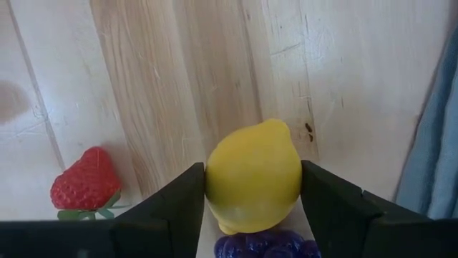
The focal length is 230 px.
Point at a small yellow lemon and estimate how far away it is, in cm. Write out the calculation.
Position in the image: (253, 175)
Opposite edges: (236, 130), (270, 228)
Size in pixels = √((270 − 236)² + (228 − 130)²) = 104 px
Actual size ≈ 4.4 cm
Distance from the camera = focal length × actual size ÷ size in pixels = 230 × 4.4 ÷ 104 = 9.7 cm
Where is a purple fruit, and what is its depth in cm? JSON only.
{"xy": [265, 246], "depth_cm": 11.6}
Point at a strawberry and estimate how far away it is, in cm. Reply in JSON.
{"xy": [85, 182], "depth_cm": 11.4}
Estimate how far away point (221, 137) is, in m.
0.127
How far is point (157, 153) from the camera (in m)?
0.132
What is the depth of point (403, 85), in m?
0.113
